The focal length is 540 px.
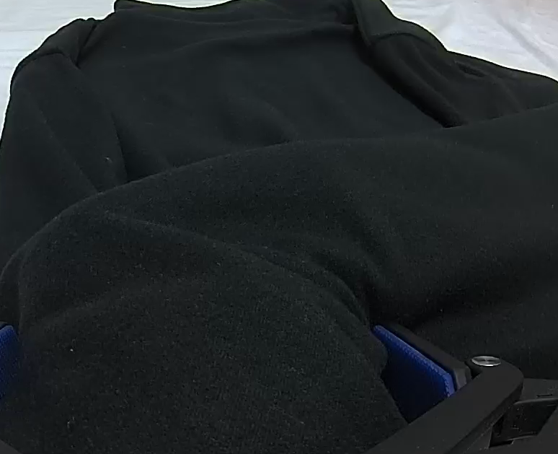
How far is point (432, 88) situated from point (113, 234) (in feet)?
0.870

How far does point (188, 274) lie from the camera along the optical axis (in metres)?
0.126

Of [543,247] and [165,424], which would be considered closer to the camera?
[165,424]

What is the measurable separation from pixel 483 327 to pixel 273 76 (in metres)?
0.220

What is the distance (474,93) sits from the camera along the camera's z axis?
34.2 cm

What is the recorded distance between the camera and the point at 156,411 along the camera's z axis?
0.108 meters

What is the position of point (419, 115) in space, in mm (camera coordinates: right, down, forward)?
(88, -67, 323)

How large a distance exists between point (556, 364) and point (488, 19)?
0.518 meters

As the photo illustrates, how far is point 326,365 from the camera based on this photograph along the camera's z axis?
4.57 inches

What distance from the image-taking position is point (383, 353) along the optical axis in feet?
0.429

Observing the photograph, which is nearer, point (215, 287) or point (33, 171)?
point (215, 287)

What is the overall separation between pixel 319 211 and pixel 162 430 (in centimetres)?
7.6

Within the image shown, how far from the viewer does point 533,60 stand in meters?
0.476

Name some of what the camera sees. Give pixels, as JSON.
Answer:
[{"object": "black fleece sweater", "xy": [257, 149]}]

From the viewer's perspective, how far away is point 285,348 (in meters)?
0.117

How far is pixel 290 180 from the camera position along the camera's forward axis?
15.7cm

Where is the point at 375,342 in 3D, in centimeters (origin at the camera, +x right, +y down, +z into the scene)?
(2.5, 2.9, 13.3)

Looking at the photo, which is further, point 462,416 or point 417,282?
point 417,282
